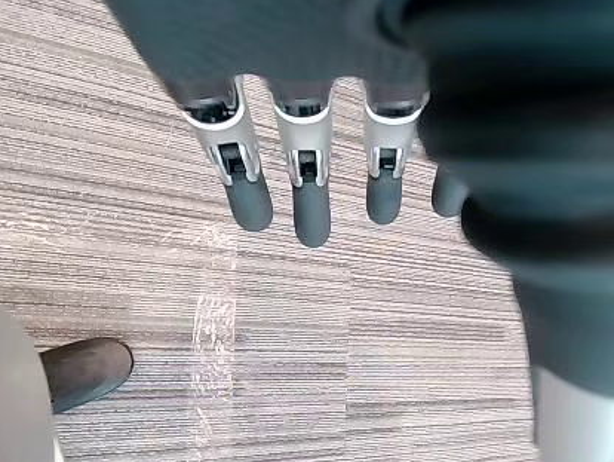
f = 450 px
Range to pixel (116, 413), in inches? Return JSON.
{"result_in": 20}

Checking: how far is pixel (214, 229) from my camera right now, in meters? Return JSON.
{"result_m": 0.58}

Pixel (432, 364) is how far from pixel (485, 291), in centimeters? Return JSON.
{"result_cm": 16}

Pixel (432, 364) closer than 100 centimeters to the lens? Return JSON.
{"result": true}

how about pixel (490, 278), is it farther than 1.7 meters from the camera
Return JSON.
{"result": false}

